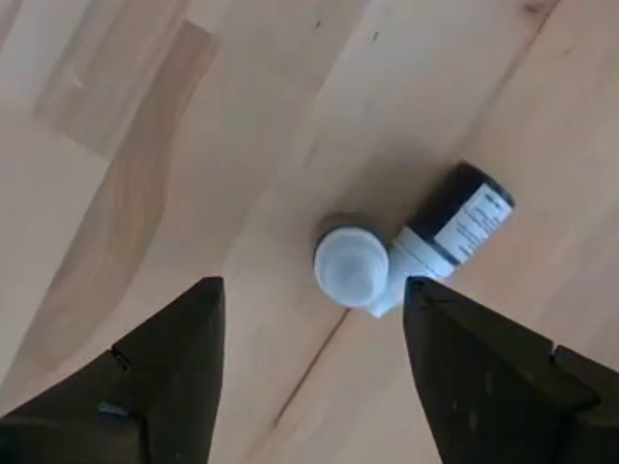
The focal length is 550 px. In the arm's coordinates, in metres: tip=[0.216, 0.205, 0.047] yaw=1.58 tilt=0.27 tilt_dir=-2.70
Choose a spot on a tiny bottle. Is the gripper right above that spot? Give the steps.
Tiny bottle: at (466, 208)
Going straight down, the gripper lands at: (326, 281)
Gap right in the picture ≈ 0.035 m
Gap up in the picture ≈ 0.017 m
Picture right, in the arm's axes = (cos(yaw), sin(yaw)) = (cos(1.58), sin(1.58)) = (-0.009, 1.000)
Picture up, in the arm's axes = (-sin(yaw), cos(yaw)) = (-1.000, -0.009)
Move = gap right × picture right + gap up × picture up = 0.035 × (-0.009, 1.000) + 0.017 × (-1.000, -0.009) = (-0.017, 0.035) m
Goal = tip + move = (0.216, 0.205) + (-0.017, 0.035) = (0.199, 0.240) m
Distance to move = √((-0.017)² + 0.035²) = 0.039 m
Lined up (within 0.02 m)? 0.039 ≥ 0.02, so no
